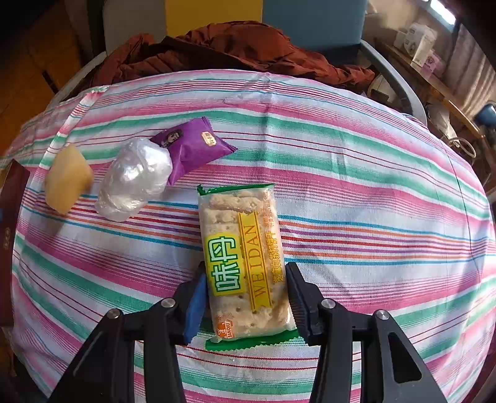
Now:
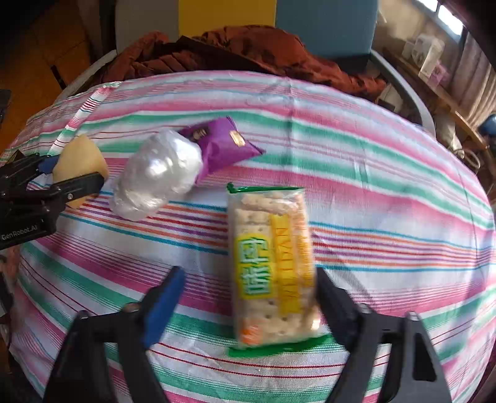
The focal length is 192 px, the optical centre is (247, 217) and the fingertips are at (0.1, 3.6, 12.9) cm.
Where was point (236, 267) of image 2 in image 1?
[207, 264]
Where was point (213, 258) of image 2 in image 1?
[189, 254]
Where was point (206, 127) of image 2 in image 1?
[180, 129]
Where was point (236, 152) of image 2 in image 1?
[208, 152]
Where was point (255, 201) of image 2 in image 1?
[223, 200]
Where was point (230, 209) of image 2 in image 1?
[200, 210]
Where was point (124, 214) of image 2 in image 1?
[109, 215]
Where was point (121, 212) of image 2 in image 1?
[106, 214]
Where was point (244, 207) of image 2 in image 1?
[212, 207]
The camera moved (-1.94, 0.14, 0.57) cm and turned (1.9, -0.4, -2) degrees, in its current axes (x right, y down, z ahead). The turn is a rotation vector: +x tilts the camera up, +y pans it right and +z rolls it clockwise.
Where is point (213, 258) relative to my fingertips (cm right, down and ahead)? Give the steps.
Same point in image 1: (189, 254)
Lens distortion: too large to triangulate
Depth ≈ 12.4 cm
Right of the camera ≈ -2.2 cm
Down from the camera ≈ 2.8 cm
From the fingertips = (right, down, depth) - fingertips = (-2.2, 2.8, 12.4) - (0.1, 3.6, 12.9) = (-2.3, -0.8, -0.5) cm
Between the fingers? maybe
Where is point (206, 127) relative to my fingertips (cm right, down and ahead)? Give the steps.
Same point in image 1: (180, 129)
Lens distortion: too large to triangulate
Depth ≈ 13.2 cm
Right of the camera ≈ -3.1 cm
Down from the camera ≈ -6.9 cm
From the fingertips = (right, down, depth) - fingertips = (-3.1, -6.9, 13.2) - (0.1, 3.6, 12.9) = (-3.2, -10.5, 0.3) cm
Between the fingers? no
